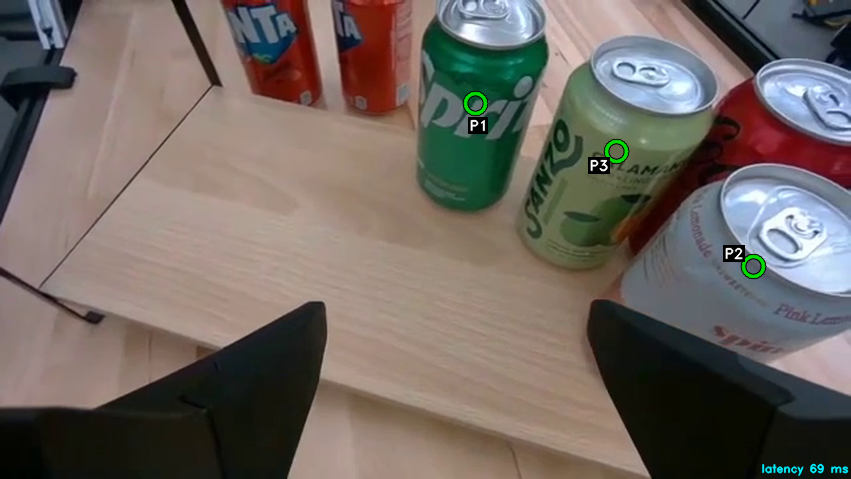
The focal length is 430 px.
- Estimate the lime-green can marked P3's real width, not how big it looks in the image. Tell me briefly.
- The lime-green can marked P3: about 6.2 centimeters.
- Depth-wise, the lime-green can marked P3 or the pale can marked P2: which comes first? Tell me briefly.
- Going with the pale can.
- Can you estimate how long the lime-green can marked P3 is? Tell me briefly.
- About 13.0 centimeters, I think.
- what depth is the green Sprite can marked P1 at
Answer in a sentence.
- I'd say 21.4 centimeters.
